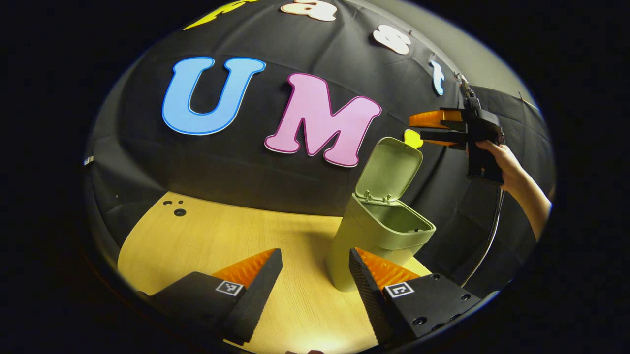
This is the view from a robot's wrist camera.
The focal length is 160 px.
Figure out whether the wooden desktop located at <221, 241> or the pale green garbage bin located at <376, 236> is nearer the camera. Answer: the pale green garbage bin
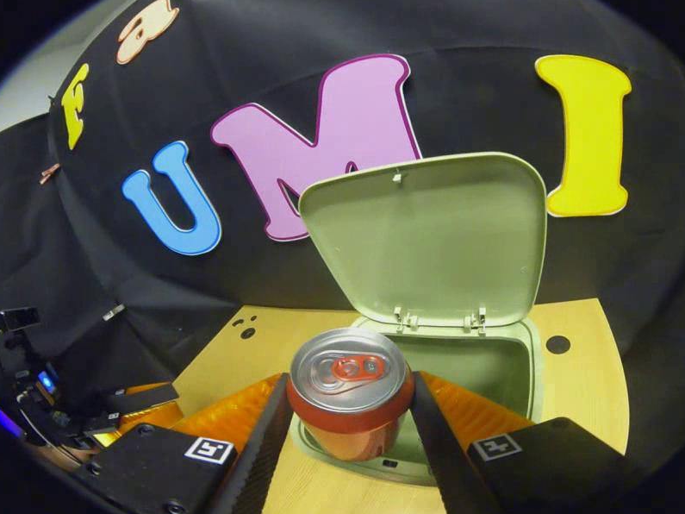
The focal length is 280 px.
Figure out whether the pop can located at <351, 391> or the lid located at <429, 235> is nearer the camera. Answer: the pop can
